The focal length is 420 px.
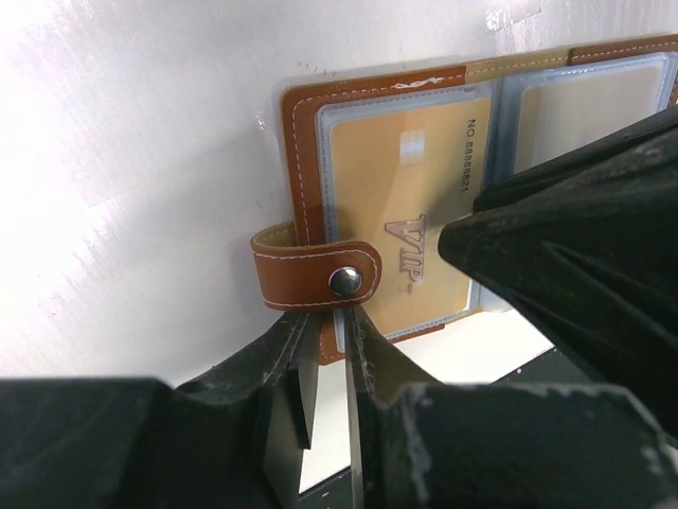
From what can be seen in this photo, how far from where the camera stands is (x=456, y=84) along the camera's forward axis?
122 millimetres

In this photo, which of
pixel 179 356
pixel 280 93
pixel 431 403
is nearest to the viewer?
pixel 431 403

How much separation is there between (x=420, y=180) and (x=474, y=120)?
25 millimetres

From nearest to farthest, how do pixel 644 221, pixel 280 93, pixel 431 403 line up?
pixel 431 403 → pixel 644 221 → pixel 280 93

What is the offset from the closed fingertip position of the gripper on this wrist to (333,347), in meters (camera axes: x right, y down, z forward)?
(0.001, 0.017, 0.007)

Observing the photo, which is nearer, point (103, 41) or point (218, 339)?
point (103, 41)

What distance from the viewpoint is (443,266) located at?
6.05 inches

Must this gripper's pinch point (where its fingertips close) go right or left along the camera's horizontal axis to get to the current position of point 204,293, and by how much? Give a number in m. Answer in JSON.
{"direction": "left", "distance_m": 0.040}

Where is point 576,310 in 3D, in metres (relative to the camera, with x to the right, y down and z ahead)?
(0.060, 0.013, 0.106)

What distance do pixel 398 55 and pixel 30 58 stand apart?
0.090 metres

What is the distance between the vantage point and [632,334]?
0.098 m

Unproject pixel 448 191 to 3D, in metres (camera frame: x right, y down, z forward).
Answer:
(0.035, -0.022, 0.138)

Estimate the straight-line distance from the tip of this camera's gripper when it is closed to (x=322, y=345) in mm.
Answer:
17

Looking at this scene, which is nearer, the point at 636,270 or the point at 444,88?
the point at 636,270

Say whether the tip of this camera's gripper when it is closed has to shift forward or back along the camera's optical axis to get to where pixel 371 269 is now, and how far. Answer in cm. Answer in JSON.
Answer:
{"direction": "back", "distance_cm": 2.8}

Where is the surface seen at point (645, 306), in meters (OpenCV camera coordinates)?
(0.069, 0.011, 0.093)

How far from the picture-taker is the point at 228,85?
10.6 centimetres

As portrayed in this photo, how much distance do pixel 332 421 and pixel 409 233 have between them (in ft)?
0.318

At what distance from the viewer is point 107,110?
99mm

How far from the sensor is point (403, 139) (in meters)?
0.124

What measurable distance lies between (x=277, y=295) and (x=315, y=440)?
9.6cm

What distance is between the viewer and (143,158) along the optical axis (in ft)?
0.351

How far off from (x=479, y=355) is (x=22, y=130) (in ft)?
0.637

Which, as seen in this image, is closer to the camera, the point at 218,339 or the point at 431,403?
the point at 431,403

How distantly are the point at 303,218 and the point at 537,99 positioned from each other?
8.5 centimetres

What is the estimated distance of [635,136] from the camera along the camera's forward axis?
104 mm

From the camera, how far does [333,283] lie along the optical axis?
4.76 inches
